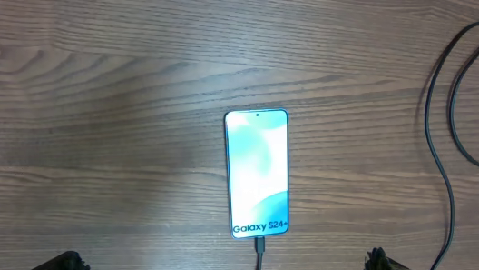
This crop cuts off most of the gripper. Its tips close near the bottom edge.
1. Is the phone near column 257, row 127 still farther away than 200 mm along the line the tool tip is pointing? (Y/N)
Y
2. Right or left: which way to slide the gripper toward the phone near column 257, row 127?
right
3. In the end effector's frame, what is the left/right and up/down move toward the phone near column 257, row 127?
34 mm right / 42 mm down
